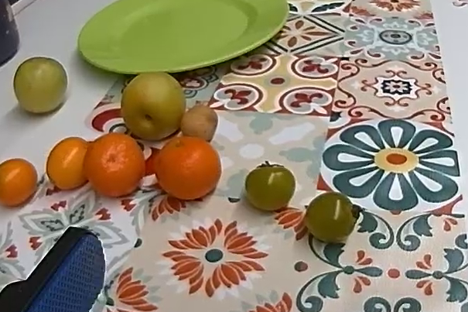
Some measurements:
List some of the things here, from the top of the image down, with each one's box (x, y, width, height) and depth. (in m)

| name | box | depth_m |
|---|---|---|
| small brown fruit | [180, 103, 38, 39] | 0.325 |
| orange fruit | [84, 132, 61, 65] | 0.276 |
| orange fruit | [154, 135, 67, 66] | 0.273 |
| orange fruit | [46, 137, 45, 53] | 0.287 |
| green tomato | [244, 163, 51, 48] | 0.269 |
| green tomato | [305, 192, 54, 51] | 0.249 |

